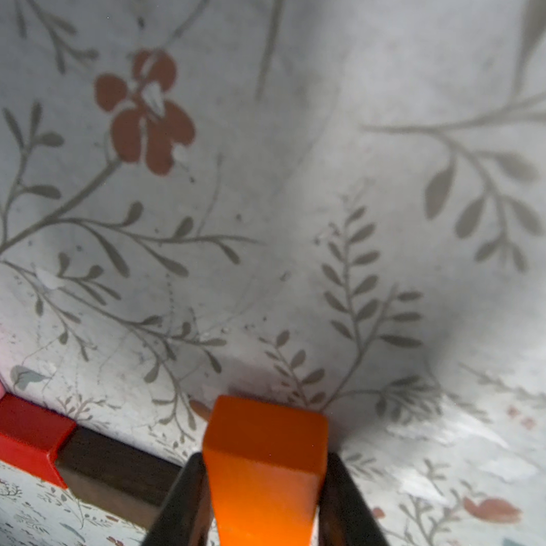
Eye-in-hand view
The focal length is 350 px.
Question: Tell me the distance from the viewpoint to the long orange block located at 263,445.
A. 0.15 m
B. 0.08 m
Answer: B

